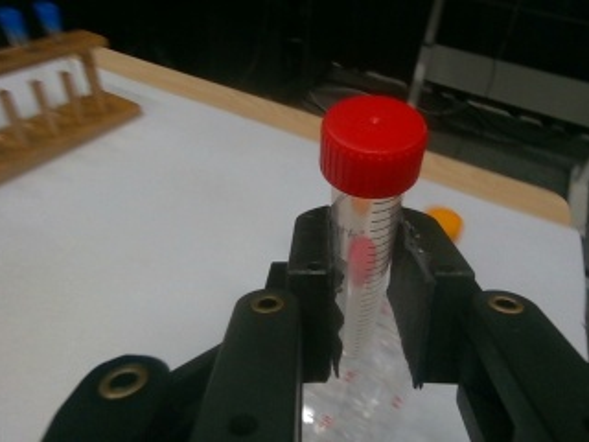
Depth-wise, of the point at <249, 23> and the red cap at <372, 150>, the nearer is the red cap at <372, 150>.
Depth-wise, of the point at <56, 280> and the point at <527, 35>, the nearer is the point at <56, 280>.
Depth-wise, of the point at <177, 140> and the point at <418, 413>, the nearer is the point at <418, 413>.
